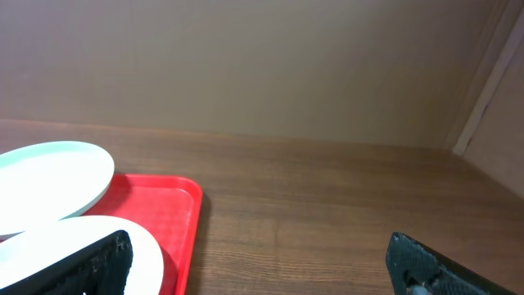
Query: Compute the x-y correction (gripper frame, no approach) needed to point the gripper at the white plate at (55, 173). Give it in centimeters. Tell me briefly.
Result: It's 31.3 centimeters to the left and 13.2 centimeters down.
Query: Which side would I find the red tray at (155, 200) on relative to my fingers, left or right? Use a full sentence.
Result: Relative to the end effector, the red tray at (155, 200) falls on the left.
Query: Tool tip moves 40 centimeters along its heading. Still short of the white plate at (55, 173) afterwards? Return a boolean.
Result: false
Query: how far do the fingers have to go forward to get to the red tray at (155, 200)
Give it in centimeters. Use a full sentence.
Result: Ignoring sideways offset, the red tray at (155, 200) is ahead of the fingertips along the gripper's pointing direction by 24.7 centimeters.
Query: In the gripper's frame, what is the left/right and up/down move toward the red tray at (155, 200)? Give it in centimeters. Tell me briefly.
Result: Move 15.3 centimeters to the left and 16.1 centimeters down.
